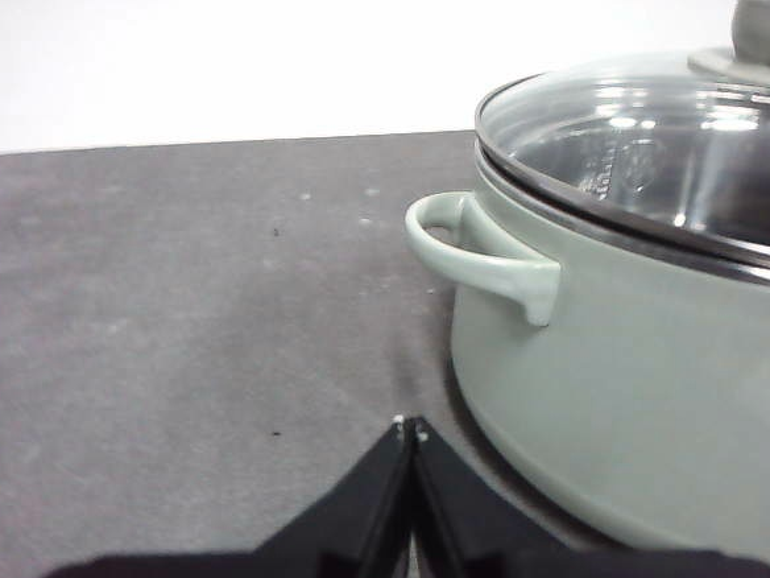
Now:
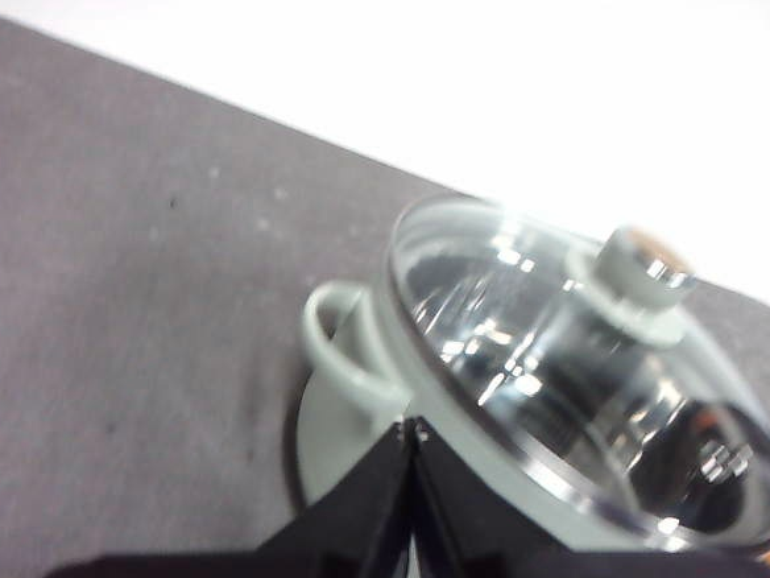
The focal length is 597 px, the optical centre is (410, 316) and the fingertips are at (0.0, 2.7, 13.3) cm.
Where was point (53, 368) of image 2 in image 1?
[207, 399]
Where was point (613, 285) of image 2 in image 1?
[764, 61]
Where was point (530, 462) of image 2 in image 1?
[765, 258]
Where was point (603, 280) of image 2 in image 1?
[748, 60]
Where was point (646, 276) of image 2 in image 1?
out of view
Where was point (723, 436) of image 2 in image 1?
out of view
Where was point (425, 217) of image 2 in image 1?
[506, 104]
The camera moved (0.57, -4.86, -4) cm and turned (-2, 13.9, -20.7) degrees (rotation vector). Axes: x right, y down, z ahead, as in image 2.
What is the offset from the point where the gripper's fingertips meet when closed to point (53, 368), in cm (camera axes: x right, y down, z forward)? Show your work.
Match in image 1: (207, 399)
Lens distortion: small
Without the rotation = (207, 399) rotated by (2, -13.9, 20.7) degrees = (15, 273)
Disparity in y = 273 - 368 = -95 px
Pixels from centre = 273 - 316 = -43 px
Depth = (focal length * move down - pixels from centre * move ahead) / disparity = (597 * (-4.86) - (-43) * (-4)) / (-95) = (-2901.42 - 172) / (-95) = -3073.42 / (-95) = 32.4 cm
Right of the camera = (x - centre x) * depth / focal length = (53 - 410) * 32.4 / 597 = -19.4 cm
Down from the camera = (y - centre y) * depth / focal length = (368 - 316) * 32.4 / 597 = 2.8 cm
From the fingertips = (right, down, depth) - fingertips = (-19.4, 2.8, 32.4) - (0.0, 2.7, 13.3) = (-19.4, 0.1, 19.1) cm
Between the fingers? no
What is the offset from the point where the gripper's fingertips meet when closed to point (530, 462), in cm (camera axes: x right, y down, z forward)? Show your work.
Match in image 1: (765, 258)
Lens distortion: small
Without the rotation = (765, 258) rotated by (2, -13.9, 20.7) degrees = (595, 336)
Disparity in y = 336 - 462 = -126 px
Pixels from centre = 336 - 316 = 20 px
Depth = (focal length * move down - pixels from centre * move ahead) / disparity = (597 * (-4.86) - 20 * (-4)) / (-126) = (-2901.42 - (-80)) / (-126) = -2821.42 / (-126) = 22.4 cm
Right of the camera = (x - centre x) * depth / focal length = (530 - 410) * 22.4 / 597 = 4.5 cm
Down from the camera = (y - centre y) * depth / focal length = (462 - 316) * 22.4 / 597 = 5.5 cm
From the fingertips = (right, down, depth) - fingertips = (4.5, 5.5, 22.4) - (0.0, 2.7, 13.3) = (4.5, 2.8, 9.1) cm
Between the fingers? no
